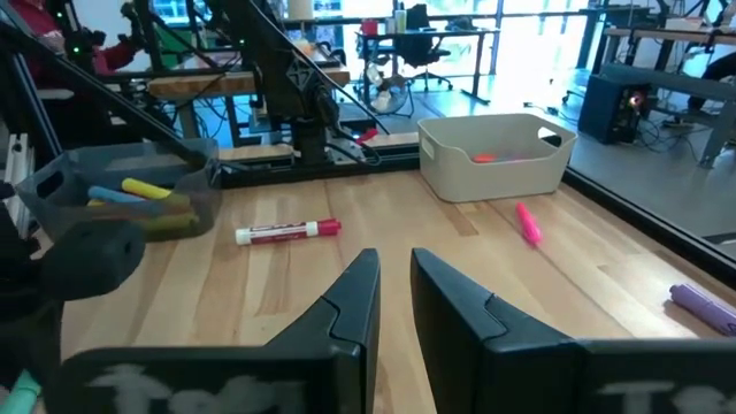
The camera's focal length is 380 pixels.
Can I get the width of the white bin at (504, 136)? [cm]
19.9 cm
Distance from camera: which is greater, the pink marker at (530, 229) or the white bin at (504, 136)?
the white bin
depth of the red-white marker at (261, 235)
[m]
0.428 m
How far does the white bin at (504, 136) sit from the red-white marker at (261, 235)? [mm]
416 mm
